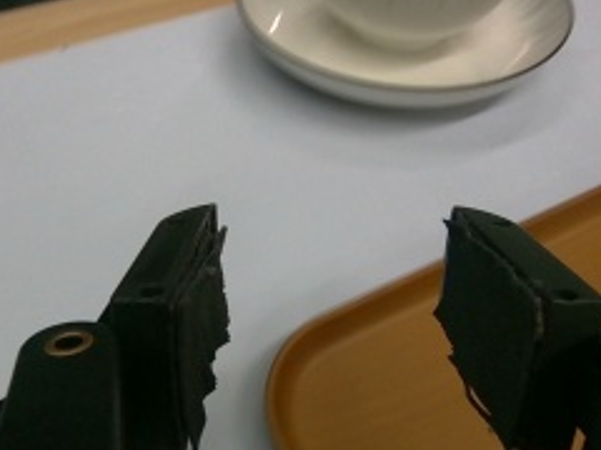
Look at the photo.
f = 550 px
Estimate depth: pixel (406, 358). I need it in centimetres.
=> Roughly 19.5 cm from the viewpoint.
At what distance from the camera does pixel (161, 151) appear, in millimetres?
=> 265 mm from the camera.
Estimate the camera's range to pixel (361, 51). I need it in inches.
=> It's 11.9 in away.
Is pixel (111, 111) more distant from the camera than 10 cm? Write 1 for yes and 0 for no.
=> 1
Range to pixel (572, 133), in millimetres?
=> About 281 mm from the camera.
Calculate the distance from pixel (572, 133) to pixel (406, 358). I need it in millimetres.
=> They're about 162 mm apart.
